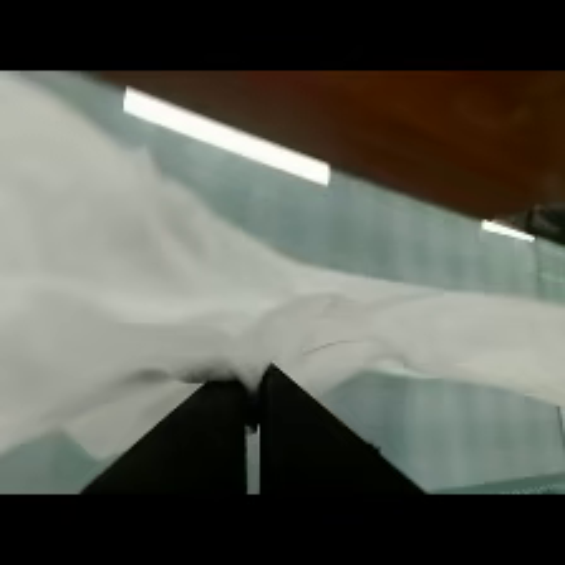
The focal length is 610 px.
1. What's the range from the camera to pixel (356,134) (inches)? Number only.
27.7
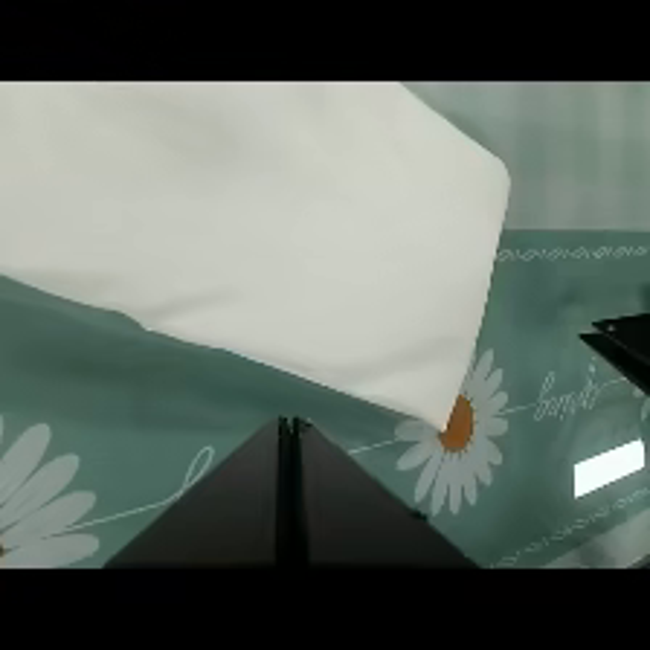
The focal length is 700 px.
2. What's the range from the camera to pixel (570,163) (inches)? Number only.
21.4
